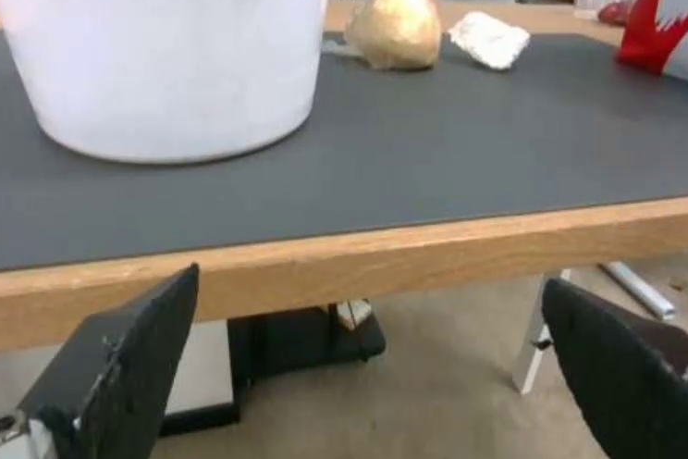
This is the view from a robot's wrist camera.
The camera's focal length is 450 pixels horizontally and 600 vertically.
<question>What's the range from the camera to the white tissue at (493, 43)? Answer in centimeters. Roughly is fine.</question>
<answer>46 centimeters.</answer>
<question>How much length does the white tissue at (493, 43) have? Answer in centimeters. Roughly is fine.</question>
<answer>7 centimeters.</answer>
